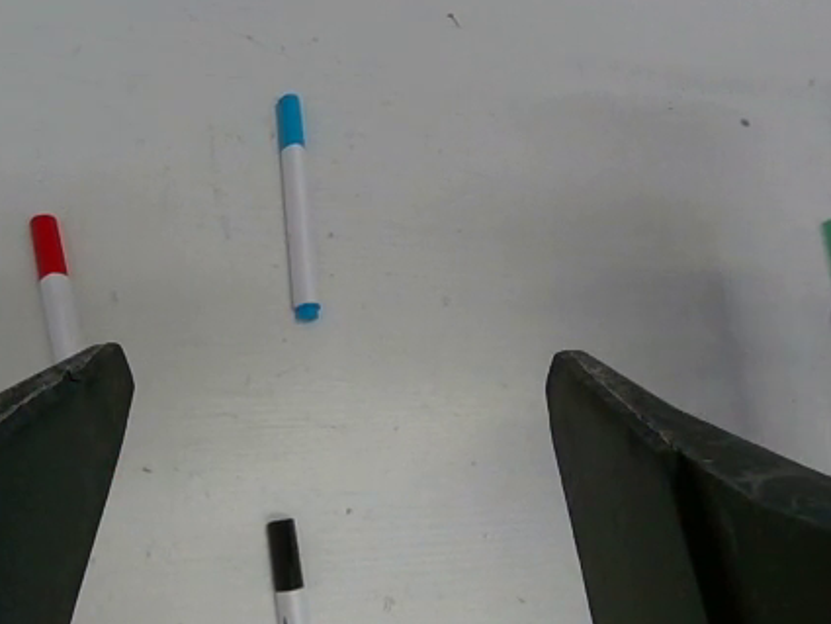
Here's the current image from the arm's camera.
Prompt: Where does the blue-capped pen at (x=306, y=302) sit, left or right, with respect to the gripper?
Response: left

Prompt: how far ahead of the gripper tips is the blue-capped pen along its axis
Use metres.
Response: 0.148 m

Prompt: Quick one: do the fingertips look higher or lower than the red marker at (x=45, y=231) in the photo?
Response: lower

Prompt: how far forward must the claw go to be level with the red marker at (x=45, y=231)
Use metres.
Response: 0.160 m

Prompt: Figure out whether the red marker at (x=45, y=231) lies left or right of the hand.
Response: left

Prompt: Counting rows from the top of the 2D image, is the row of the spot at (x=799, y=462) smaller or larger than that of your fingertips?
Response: larger

